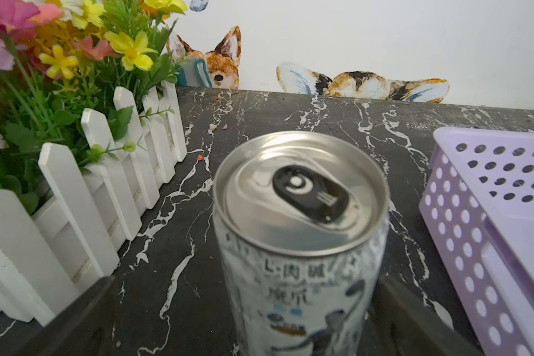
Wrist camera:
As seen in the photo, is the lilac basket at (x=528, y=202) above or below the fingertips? above
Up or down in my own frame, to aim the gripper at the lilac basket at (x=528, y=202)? down
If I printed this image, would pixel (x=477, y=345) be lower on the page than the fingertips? yes
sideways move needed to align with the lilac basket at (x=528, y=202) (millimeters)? right 253
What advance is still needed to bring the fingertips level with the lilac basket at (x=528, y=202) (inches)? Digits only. 5.0
